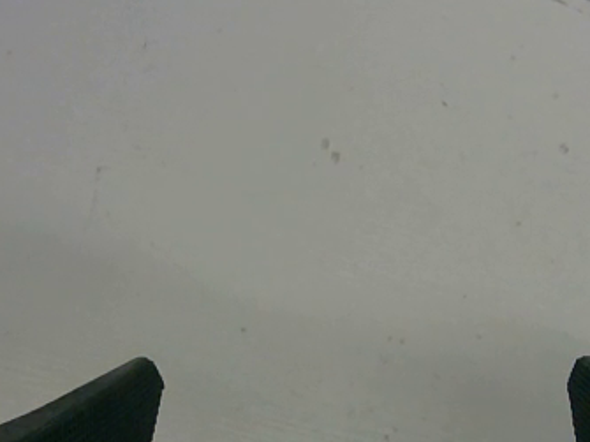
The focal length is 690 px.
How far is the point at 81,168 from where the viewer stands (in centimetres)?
41.6

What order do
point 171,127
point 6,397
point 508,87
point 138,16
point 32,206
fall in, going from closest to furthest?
1. point 6,397
2. point 32,206
3. point 171,127
4. point 138,16
5. point 508,87

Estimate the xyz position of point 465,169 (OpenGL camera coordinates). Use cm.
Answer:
(11.9, 3.5, -47.2)

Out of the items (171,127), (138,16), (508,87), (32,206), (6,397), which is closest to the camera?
(6,397)

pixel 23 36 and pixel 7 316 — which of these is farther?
pixel 23 36

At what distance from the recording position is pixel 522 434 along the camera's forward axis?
39.6cm

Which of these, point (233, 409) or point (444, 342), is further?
point (444, 342)

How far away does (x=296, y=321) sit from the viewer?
1.316ft

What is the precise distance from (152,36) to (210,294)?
0.582 feet

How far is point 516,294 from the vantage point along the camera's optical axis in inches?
17.25

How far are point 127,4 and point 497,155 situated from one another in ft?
0.870

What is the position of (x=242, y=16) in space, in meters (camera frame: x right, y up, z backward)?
(-0.033, 0.136, -0.488)

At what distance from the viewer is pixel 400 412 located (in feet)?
1.273

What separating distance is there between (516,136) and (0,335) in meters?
0.358

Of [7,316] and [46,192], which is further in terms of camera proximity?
[46,192]

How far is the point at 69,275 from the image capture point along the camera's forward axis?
38.8 centimetres

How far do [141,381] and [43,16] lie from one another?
363mm

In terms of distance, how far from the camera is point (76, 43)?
45.2 centimetres

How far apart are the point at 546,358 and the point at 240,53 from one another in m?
0.284

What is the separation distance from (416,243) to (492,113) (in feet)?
0.426

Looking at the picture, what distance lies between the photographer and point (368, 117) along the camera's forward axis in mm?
475

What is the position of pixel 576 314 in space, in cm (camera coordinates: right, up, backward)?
(19.1, -6.2, -44.1)

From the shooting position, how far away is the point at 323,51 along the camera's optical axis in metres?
0.490
